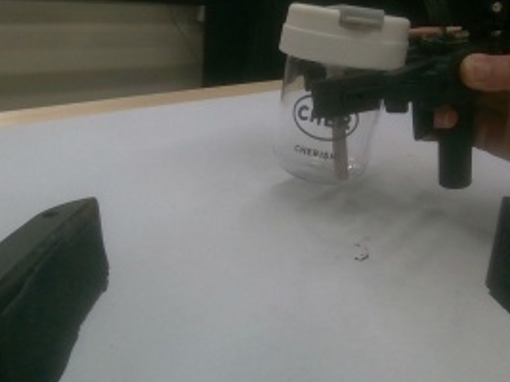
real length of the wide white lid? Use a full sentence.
The maximum extent of the wide white lid is roughly 77mm.
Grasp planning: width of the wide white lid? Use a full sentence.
The span of the wide white lid from edge to edge is 33mm.
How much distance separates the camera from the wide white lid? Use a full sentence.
Judging by eye, the wide white lid is 242mm from the camera.
